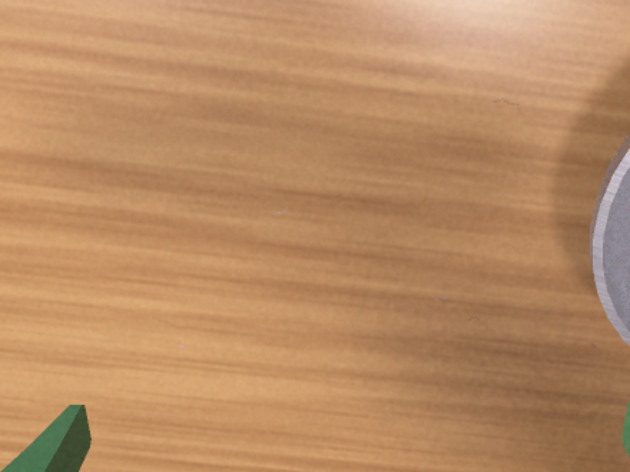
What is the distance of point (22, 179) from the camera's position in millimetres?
252

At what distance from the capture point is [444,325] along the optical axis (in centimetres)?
26.5

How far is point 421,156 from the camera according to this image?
0.235m

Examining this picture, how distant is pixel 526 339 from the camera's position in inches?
10.44

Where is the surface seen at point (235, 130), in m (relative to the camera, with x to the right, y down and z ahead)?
(-0.026, -0.035, 0.237)

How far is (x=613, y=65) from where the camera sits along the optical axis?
21.5 cm

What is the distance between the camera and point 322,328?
27.0 centimetres

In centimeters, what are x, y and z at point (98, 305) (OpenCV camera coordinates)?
(-8.1, 2.6, 27.4)

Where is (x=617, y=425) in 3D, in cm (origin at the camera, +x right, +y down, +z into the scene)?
(12.1, 7.6, 28.0)

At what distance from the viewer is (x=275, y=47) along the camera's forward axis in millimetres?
223

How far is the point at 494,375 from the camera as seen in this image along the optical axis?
27.4 centimetres

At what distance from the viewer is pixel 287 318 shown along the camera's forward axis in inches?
10.61
